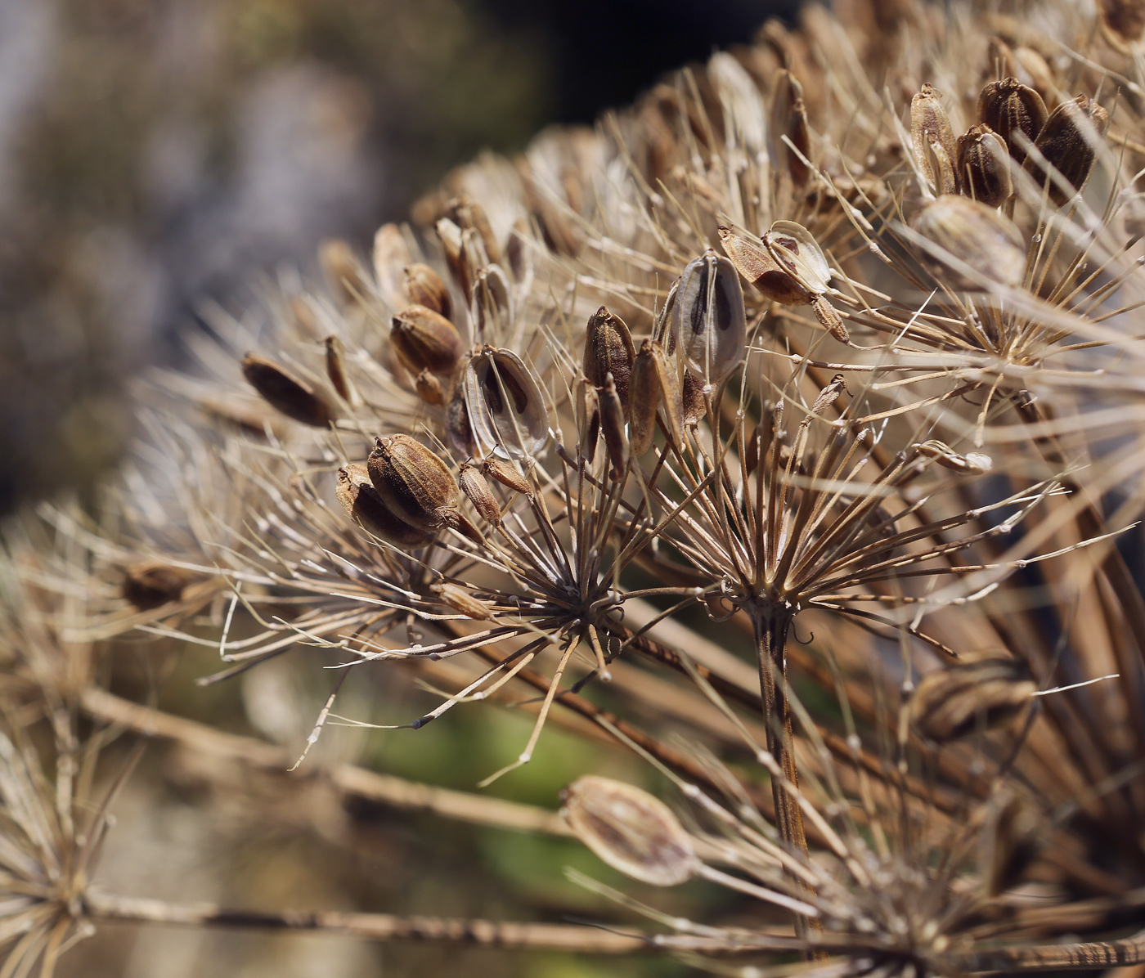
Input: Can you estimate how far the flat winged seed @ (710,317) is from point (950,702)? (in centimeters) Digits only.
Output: 3.0
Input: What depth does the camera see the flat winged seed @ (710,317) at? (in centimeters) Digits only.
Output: 7.7
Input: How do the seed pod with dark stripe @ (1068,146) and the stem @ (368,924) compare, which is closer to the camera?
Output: seed pod with dark stripe
